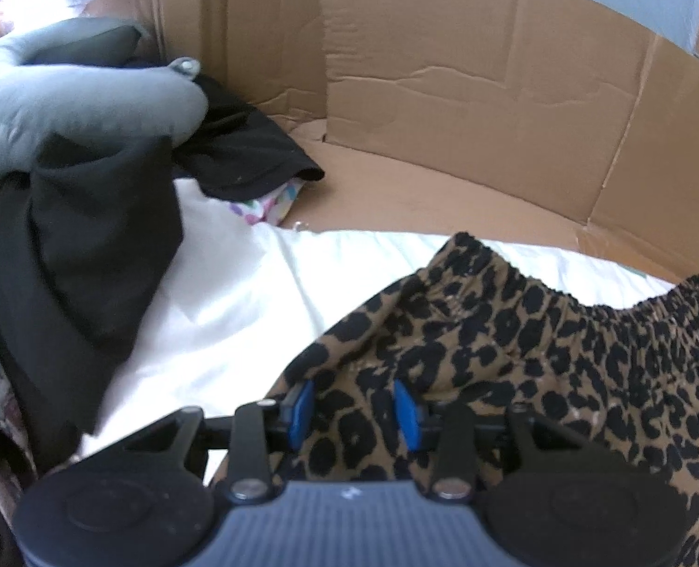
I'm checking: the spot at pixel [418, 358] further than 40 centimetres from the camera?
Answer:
no
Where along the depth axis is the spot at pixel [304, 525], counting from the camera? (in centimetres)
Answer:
The spot at pixel [304, 525] sits about 4.9 centimetres away.
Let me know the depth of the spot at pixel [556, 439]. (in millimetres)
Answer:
Maybe 72 millimetres.
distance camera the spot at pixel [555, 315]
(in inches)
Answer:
The camera is 6.3 inches from the spot at pixel [555, 315].
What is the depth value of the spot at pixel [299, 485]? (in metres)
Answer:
The spot at pixel [299, 485] sits about 0.060 metres away.
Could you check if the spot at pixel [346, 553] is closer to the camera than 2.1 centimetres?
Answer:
no
